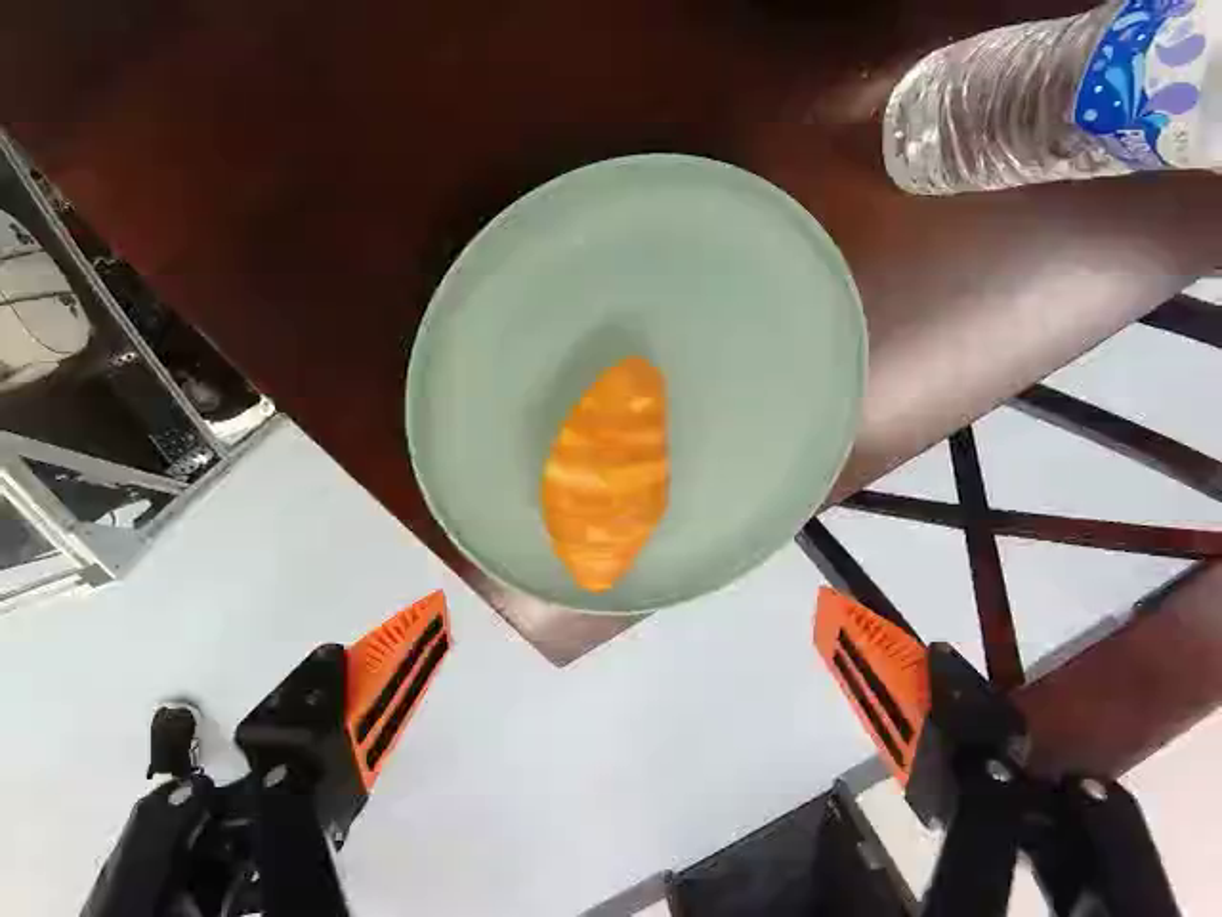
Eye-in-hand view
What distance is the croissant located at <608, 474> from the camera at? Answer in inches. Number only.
9.1
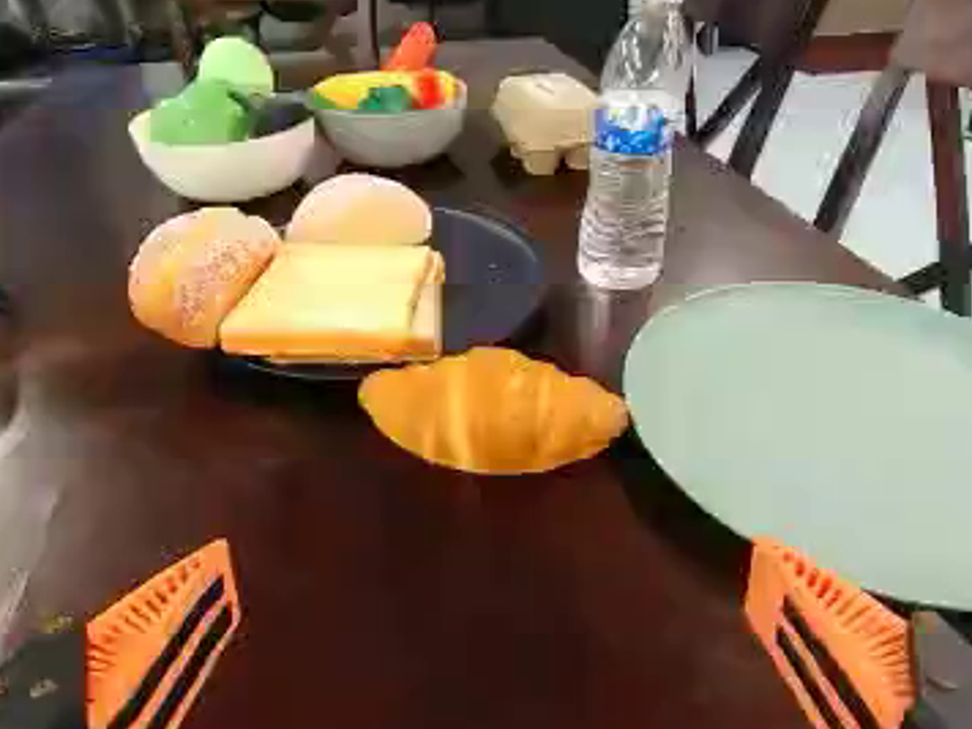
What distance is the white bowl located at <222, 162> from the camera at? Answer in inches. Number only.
21.7
